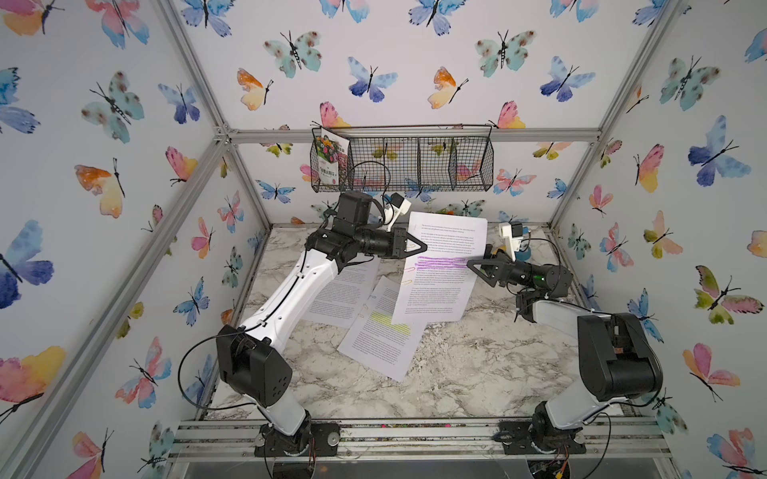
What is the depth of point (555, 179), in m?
1.11
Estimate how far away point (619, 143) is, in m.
0.90
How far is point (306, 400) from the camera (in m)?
0.82
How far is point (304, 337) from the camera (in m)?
0.93
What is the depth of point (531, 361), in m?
0.88
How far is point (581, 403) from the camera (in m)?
0.55
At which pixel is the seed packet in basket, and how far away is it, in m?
(330, 148), 0.896 m
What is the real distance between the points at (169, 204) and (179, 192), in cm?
4.9
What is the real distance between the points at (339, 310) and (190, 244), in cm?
46.6
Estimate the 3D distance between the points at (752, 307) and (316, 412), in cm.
95.8
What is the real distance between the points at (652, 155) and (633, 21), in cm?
33.0
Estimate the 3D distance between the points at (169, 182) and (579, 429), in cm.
112.4
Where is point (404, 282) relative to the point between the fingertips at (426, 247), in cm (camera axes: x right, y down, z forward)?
-5.1, 8.1, 0.7
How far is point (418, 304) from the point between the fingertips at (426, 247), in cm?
15.6
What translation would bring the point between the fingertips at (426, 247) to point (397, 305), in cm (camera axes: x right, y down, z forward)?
-6.6, 14.3, 3.7
